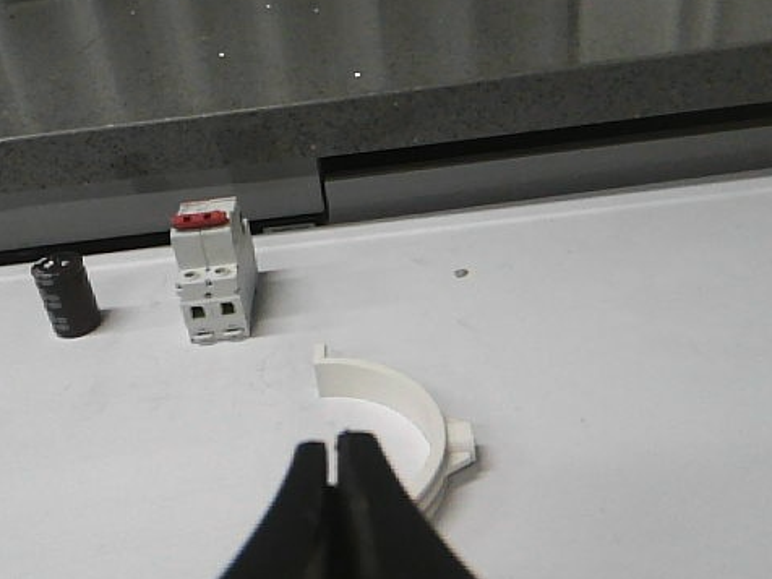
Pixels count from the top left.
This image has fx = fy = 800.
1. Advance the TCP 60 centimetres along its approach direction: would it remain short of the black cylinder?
No
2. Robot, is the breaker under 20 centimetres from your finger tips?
No
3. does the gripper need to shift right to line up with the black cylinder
No
